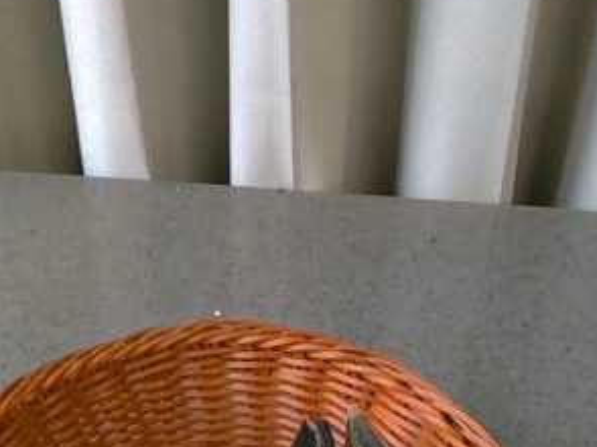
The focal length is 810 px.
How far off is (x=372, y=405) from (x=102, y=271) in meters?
0.25

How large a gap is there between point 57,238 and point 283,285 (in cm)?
16.7

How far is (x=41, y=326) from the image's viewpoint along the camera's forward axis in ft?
1.56

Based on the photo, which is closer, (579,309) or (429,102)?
(579,309)

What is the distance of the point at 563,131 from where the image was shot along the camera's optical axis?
24.67 inches

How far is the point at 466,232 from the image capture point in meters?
0.59

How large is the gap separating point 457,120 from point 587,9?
0.12 m

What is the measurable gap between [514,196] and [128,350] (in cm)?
39.4

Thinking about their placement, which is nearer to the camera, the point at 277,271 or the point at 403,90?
the point at 277,271

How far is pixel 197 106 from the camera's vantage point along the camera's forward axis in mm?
618

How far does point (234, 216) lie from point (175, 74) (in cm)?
11.2

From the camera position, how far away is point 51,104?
644 mm

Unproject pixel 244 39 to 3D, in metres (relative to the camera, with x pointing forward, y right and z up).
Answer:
(0.550, -0.037, 0.123)

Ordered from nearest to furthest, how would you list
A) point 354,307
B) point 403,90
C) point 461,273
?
point 354,307 < point 461,273 < point 403,90

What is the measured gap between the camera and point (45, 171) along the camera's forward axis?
26.62 inches

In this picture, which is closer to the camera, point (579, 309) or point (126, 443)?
point (126, 443)

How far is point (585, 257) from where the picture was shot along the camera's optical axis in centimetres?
56.9

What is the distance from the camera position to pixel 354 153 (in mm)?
617

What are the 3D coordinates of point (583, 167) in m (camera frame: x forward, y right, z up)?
(0.624, 0.214, 0.041)

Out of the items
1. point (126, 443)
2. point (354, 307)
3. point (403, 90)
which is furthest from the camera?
point (403, 90)

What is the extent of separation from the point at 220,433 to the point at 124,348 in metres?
0.06

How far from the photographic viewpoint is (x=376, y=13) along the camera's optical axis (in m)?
0.56

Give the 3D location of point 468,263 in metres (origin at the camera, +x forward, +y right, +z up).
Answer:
(0.556, 0.114, -0.027)
